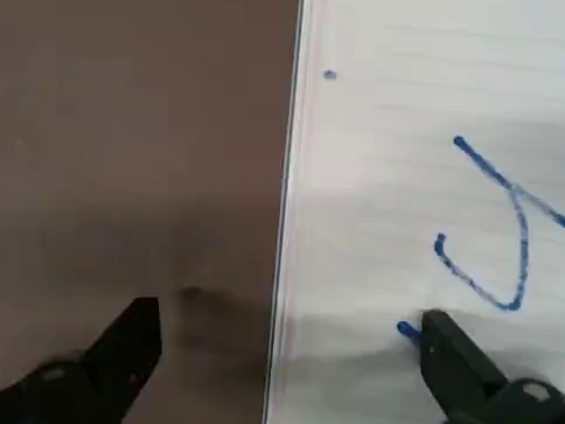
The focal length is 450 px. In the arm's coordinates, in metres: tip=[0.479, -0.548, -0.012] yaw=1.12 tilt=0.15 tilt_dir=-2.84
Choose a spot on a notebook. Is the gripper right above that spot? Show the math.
Notebook: pixel (489, 146)
Where the gripper would land: (295, 306)
Gap right in the picture ≈ 0.061 m
Gap up in the picture ≈ 0.054 m
Picture right, in the arm's axes = (cos(yaw), sin(yaw)) = (cos(1.12), sin(1.12)) = (0.436, 0.900)
Picture up, in the arm's axes = (-sin(yaw), cos(yaw)) = (-0.900, 0.436)
Move = gap right · picture right + gap up · picture up = 0.061 · (0.436, 0.900) + 0.054 · (-0.900, 0.436) = (-0.022, 0.078) m
New position = tip + move = (0.479, -0.548) + (-0.022, 0.078) = (0.457, -0.470) m
Distance to move = √((-0.022)² + 0.078²) = 0.081 m
Lined up (within 0.02 m)? 0.081 ≥ 0.02, so no
